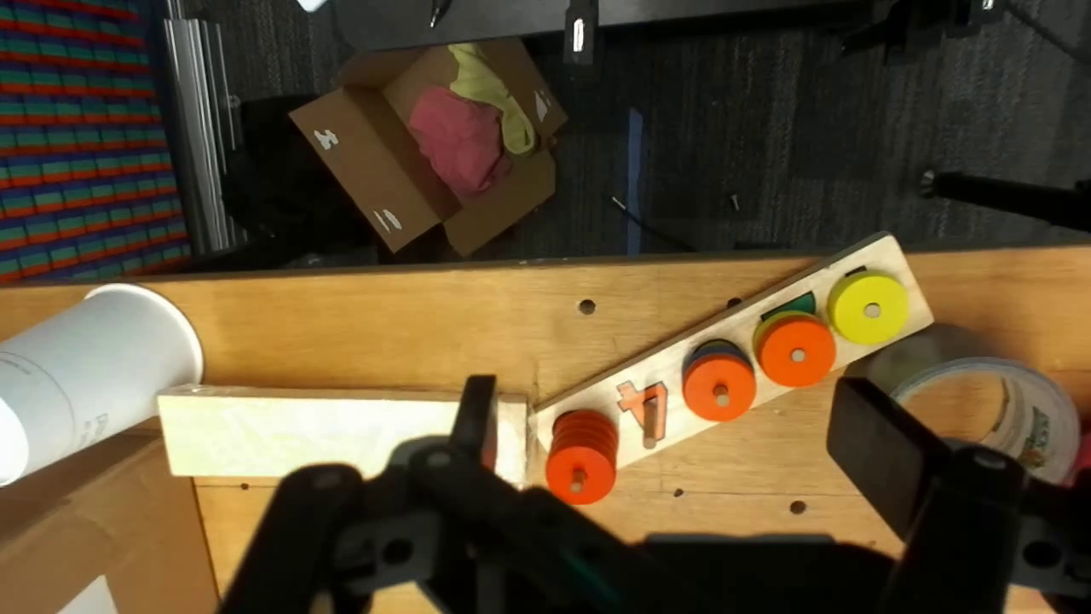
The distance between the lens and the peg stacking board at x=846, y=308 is 30.4 centimetres.
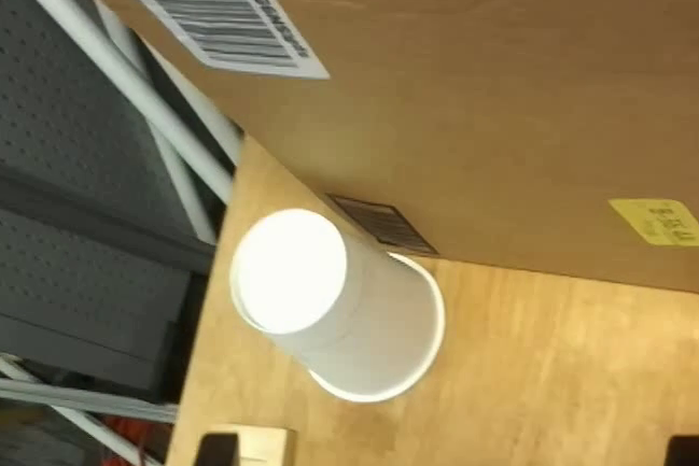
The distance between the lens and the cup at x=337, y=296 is 34.7 centimetres.
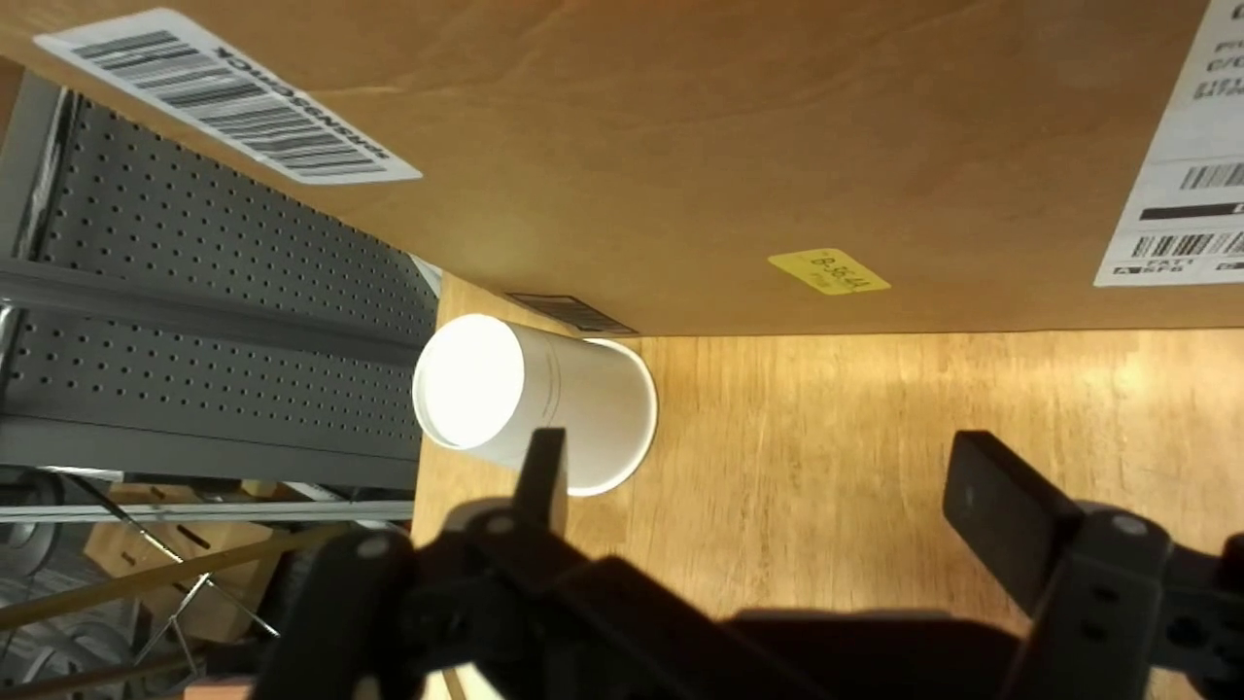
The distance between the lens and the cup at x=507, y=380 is 29.6 centimetres.
